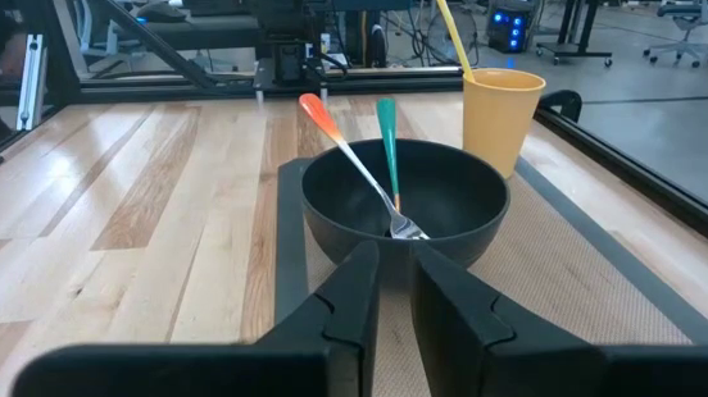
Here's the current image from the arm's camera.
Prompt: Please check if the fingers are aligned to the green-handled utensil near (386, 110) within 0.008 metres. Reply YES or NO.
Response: NO.

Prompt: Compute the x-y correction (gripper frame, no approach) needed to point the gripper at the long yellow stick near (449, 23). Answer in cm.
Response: Right by 7.8 centimetres, up by 6.3 centimetres.

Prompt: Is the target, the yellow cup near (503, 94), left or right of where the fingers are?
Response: Right.

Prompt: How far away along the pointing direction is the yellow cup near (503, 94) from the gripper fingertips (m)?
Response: 0.299 metres.

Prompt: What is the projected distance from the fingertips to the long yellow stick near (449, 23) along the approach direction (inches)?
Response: 12.7 inches.

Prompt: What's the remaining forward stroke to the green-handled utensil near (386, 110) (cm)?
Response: 26.7 centimetres.

